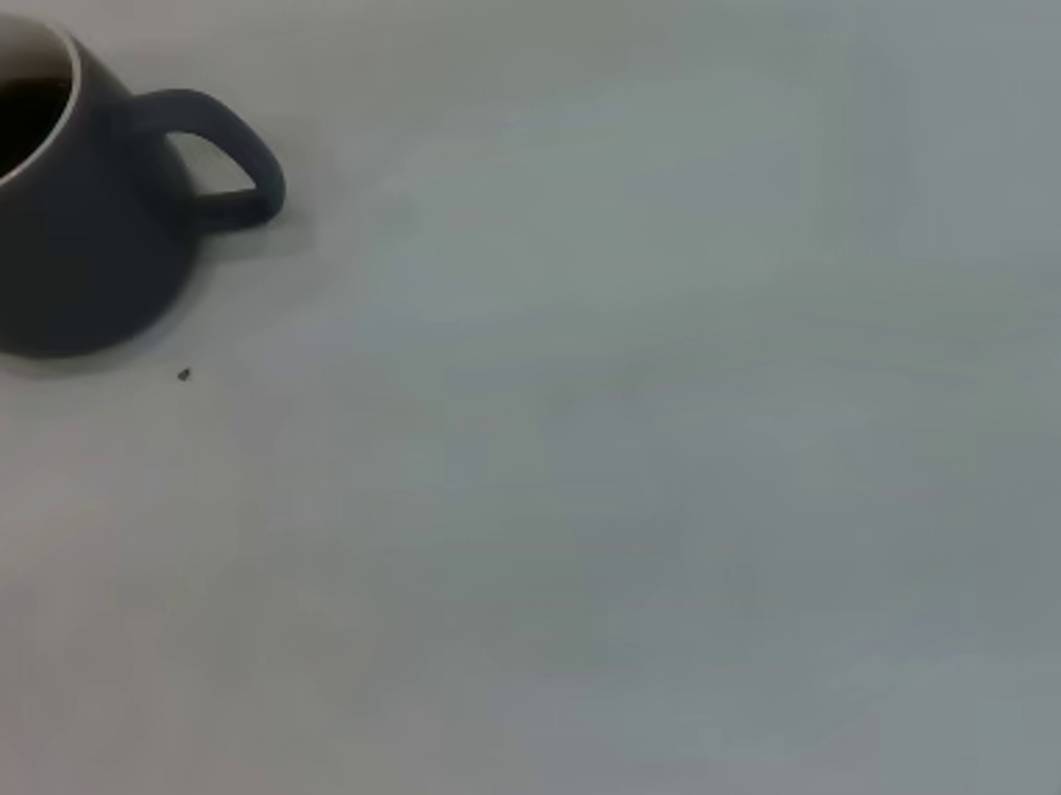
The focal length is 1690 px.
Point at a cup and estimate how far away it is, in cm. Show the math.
Position in the image: (68, 184)
Endpoints: (98, 62), (98, 351)
Size in pixels = 351 - 62 = 289 px
Physical size ≈ 9.6 cm
Depth = focal length · physical size / size in pixels = 1690 · 9.6 / 289 = 56.1 cm
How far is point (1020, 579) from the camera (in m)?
0.501
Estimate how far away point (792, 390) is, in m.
0.538
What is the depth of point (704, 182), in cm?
57.9
